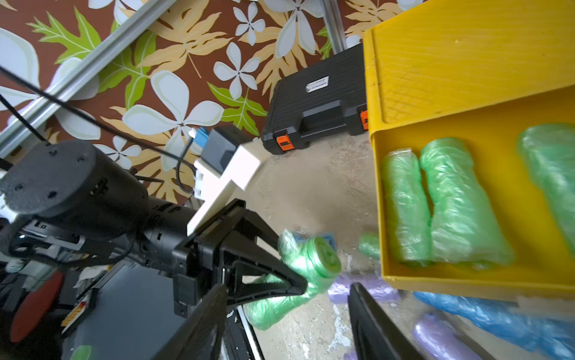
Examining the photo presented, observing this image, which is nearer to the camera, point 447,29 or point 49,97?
point 447,29

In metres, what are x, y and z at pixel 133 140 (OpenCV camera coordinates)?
(-0.426, -0.101, 0.561)

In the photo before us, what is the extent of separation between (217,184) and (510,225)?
246mm

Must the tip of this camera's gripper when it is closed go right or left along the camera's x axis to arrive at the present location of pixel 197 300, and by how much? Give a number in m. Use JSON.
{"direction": "left", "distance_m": 0.072}

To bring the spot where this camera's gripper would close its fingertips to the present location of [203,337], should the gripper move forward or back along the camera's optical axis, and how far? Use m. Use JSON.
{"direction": "back", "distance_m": 0.025}

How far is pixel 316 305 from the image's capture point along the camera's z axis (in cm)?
35.5

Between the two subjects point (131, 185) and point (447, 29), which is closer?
point (131, 185)

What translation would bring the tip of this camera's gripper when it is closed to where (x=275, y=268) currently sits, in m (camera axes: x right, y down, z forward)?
(-0.010, 0.020, 0.076)

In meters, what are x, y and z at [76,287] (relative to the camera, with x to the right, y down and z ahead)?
(-0.811, 0.387, 0.777)

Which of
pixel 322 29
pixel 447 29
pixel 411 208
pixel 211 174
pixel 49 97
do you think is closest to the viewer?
pixel 211 174

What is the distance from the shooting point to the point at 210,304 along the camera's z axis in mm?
78

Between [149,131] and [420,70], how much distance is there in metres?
0.643

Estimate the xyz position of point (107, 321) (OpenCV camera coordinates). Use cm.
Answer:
(-52.9, 39.0, 59.5)

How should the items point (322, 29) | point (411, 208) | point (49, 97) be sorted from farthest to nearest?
1. point (322, 29)
2. point (49, 97)
3. point (411, 208)

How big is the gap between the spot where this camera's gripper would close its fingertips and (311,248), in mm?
79

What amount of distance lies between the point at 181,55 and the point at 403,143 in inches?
22.94

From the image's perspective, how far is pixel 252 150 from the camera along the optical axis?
0.158 meters

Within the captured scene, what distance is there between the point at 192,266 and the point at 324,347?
0.280 m

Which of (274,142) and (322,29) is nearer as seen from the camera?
(274,142)

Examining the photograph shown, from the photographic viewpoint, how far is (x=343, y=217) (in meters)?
0.415

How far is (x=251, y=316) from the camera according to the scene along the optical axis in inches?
7.68

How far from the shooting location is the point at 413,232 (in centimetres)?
17.9

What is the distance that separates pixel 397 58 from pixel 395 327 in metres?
0.273

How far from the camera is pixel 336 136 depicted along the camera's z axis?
0.540m

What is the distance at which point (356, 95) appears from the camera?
466 mm

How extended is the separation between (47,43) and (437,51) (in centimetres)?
68.6

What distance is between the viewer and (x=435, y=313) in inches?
10.92
